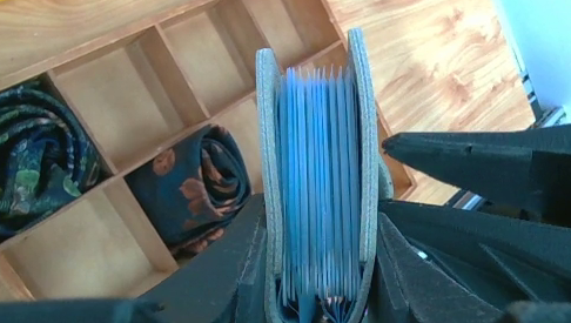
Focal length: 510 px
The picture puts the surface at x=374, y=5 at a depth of 59.1 centimeters.
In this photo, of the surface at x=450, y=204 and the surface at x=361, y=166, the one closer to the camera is the surface at x=361, y=166.
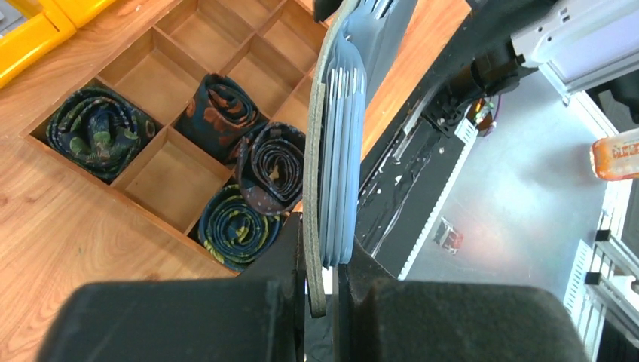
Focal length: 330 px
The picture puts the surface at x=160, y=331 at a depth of 3.1 centimeters.
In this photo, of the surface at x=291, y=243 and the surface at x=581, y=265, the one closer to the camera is the surface at x=291, y=243.
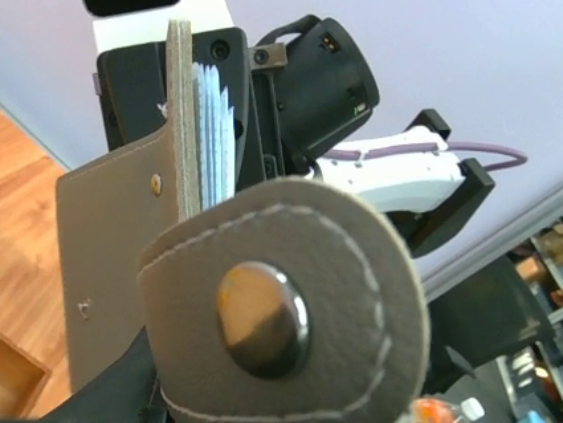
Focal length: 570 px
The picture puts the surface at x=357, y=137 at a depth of 87.5 centimeters.
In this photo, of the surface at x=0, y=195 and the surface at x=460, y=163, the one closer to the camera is the surface at x=460, y=163.
